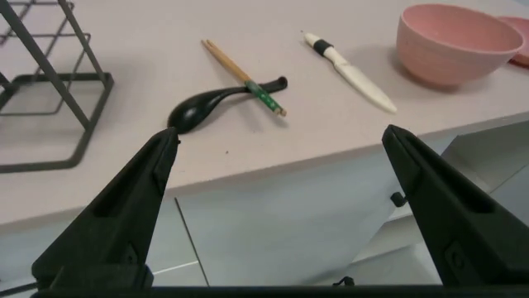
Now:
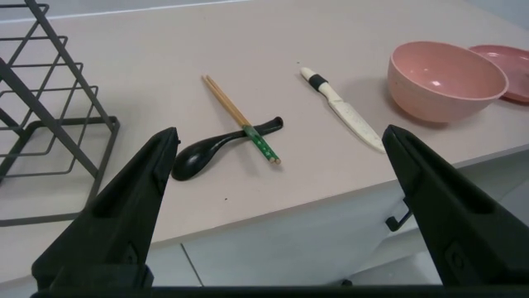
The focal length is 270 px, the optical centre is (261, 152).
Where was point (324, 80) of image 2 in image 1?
[329, 45]
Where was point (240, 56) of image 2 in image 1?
[242, 24]
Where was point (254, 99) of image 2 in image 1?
[257, 62]
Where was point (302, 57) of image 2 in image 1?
[305, 26]
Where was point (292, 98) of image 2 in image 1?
[296, 61]
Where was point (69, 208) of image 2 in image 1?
[54, 156]
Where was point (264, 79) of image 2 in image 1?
[267, 44]
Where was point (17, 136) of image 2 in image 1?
[3, 89]
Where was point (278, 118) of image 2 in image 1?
[283, 78]
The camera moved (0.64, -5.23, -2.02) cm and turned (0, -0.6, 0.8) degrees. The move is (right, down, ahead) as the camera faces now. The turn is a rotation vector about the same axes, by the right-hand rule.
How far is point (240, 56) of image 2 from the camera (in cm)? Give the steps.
In image 1: (242, 24)
Lens distortion: small
Without the rotation = (242, 24) rotated by (0, 0.6, -0.8) degrees = (243, 24)
Parallax in y = 24 − 56 = -32 px
Pixels from centre = 24 − 152 = -128 px
Depth = (focal length × move down − pixels from centre × move ahead) ÷ parallax = (270 × (-5.23) − (-128) × (-2.02)) ÷ (-32) = (-1412.1 − 258.56) ÷ (-32) = -1670.66 ÷ (-32) = 52.2 cm
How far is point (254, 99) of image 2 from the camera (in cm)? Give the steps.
In image 1: (257, 62)
Lens distortion: small
Without the rotation = (257, 62) rotated by (0, 0.6, -0.8) degrees = (259, 62)
Parallax in y = 62 − 99 = -37 px
Pixels from centre = 62 − 152 = -90 px
Depth = (focal length × move down − pixels from centre × move ahead) ÷ parallax = (270 × (-5.23) − (-90) × (-2.02)) ÷ (-37) = (-1412.1 − 181.8) ÷ (-37) = -1593.9 ÷ (-37) = 43.1 cm
